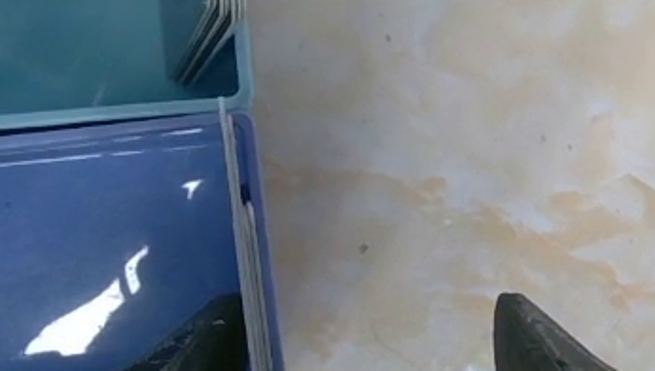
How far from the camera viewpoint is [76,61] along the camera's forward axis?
0.695 feet

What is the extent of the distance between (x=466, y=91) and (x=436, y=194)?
0.03m

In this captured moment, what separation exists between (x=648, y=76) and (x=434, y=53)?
0.208ft

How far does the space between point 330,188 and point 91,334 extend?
72 millimetres

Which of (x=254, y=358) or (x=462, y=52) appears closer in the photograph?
(x=254, y=358)

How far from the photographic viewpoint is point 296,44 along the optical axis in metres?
0.22

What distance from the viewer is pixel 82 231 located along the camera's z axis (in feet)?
0.70

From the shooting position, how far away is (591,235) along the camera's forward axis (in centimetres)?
22.8

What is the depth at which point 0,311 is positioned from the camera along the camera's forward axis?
211mm

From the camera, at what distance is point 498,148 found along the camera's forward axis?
0.23m

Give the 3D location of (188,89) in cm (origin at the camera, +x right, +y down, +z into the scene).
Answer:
(-3.5, -2.4, 21.3)

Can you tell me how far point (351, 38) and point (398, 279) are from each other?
6.6 centimetres

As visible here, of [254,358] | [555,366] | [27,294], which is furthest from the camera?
[27,294]

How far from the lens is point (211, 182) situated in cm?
21.6

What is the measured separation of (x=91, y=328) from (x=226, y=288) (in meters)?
0.04

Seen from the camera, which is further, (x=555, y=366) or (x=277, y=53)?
(x=277, y=53)

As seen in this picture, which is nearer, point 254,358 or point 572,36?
point 254,358

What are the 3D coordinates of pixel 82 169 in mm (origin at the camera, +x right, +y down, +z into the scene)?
(-61, -4, 212)

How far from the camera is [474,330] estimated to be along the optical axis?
0.23 metres

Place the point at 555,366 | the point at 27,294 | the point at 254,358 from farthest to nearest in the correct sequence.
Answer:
the point at 27,294, the point at 254,358, the point at 555,366

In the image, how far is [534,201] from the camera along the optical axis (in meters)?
0.23

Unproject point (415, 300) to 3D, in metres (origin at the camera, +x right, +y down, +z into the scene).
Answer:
(0.025, 0.031, 0.224)

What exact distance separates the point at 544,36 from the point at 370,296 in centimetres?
8.7
